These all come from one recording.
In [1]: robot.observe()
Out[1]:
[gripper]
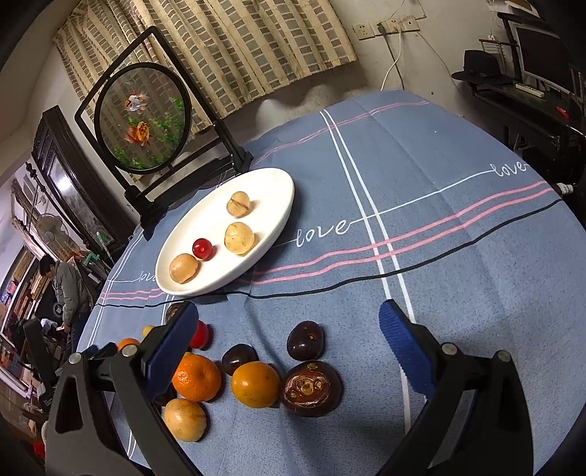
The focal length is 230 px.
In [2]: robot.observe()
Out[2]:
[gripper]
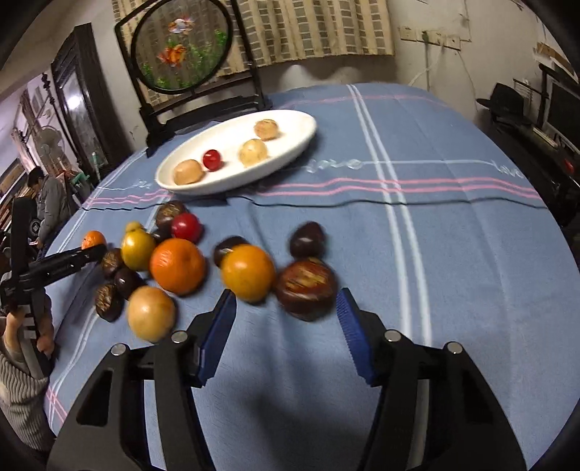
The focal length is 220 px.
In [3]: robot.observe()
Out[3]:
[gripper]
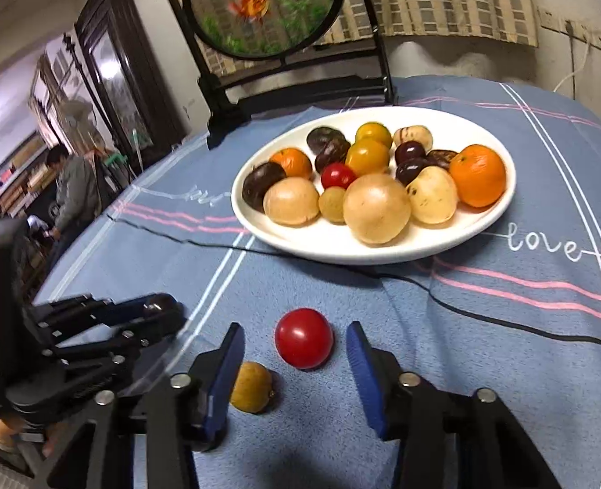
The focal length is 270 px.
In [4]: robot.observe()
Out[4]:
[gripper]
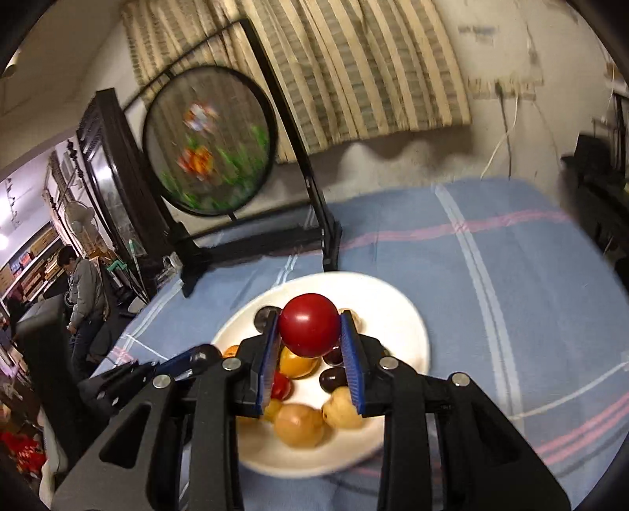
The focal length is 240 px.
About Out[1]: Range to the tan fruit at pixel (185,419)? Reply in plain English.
Estimated at 13.0 centimeters.
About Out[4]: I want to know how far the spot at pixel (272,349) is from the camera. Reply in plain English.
Estimated at 9.6 centimeters.
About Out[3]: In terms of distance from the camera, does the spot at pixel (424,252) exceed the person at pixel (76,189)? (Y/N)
N
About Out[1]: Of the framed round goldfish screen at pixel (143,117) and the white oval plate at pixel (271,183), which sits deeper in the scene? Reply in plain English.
The framed round goldfish screen.
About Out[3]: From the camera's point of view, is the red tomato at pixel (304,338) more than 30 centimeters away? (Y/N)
N
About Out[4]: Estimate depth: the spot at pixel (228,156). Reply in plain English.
Approximately 37.6 centimeters.
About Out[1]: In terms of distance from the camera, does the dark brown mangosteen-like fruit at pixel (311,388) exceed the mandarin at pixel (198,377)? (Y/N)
N
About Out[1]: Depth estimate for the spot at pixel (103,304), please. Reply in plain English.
Estimated at 40.0 centimeters.
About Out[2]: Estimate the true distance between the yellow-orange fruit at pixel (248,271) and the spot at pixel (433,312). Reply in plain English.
About 12.2 centimeters.
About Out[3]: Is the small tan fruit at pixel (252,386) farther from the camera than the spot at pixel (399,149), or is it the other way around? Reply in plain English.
The spot at pixel (399,149), by depth.
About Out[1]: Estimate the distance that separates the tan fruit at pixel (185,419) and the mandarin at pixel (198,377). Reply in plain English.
Straight line: 4.5 centimeters.
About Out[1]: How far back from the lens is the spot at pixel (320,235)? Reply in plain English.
24.3 centimeters, roughly.
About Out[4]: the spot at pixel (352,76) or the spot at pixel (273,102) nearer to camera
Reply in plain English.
It looks like the spot at pixel (273,102) is nearer.
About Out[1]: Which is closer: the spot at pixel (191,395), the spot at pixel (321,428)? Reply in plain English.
It's the spot at pixel (321,428).
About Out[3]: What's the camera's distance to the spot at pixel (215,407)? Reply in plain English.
Close to 6.7 centimeters.
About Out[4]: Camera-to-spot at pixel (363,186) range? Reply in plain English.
100.9 centimeters from the camera.
